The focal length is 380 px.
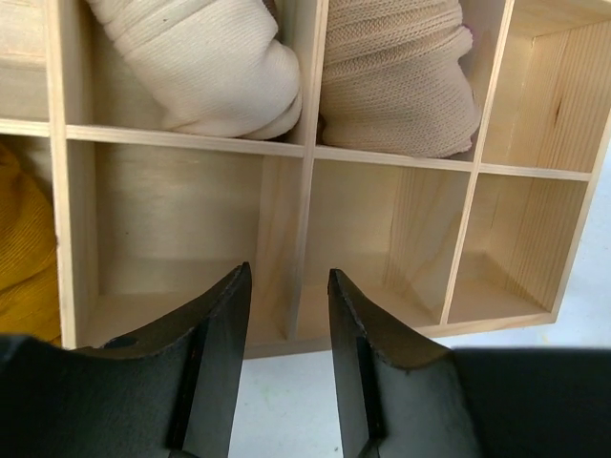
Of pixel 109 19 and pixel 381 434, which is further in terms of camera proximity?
pixel 109 19

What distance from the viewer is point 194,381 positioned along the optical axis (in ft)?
0.25

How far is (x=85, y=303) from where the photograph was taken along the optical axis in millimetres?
133

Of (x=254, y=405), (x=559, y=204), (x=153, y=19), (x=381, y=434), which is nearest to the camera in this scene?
(x=381, y=434)

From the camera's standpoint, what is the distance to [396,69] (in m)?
0.13

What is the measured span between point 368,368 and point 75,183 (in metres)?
0.11

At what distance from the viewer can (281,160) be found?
15.0 centimetres

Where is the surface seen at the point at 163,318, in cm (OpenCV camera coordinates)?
(-3.5, 2.2, 9.3)

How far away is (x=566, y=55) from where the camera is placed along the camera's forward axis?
0.19 metres

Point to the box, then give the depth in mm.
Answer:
[305, 153], 128 mm

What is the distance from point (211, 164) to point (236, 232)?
0.03 m

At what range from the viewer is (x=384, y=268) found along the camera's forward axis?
212mm

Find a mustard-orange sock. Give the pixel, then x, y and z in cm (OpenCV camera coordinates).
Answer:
(16,258), at (-8.9, 0.8, 11.5)

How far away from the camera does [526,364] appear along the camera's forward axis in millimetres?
34

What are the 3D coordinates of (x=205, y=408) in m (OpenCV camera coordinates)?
(-0.022, 0.040, 0.084)

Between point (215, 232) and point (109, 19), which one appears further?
point (215, 232)

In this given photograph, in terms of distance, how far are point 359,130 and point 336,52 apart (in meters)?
0.03

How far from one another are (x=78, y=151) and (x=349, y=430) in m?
0.12

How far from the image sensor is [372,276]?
0.693ft
